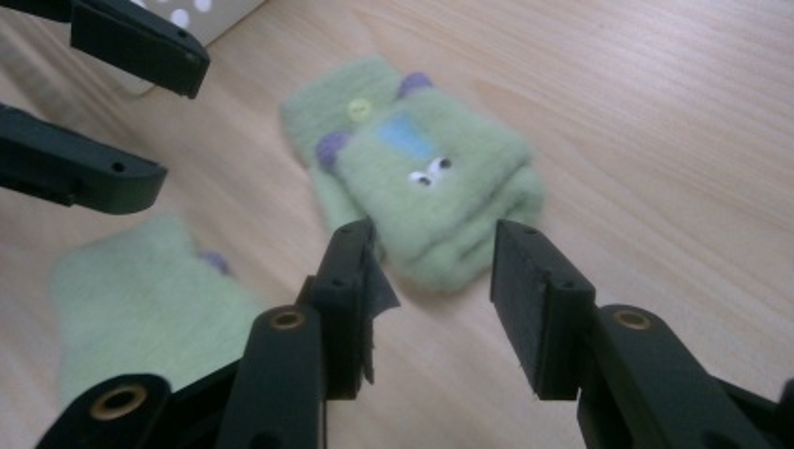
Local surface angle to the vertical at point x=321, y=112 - 75°
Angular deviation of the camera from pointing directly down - 25°
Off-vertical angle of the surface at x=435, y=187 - 77°
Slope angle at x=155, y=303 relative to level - 0°
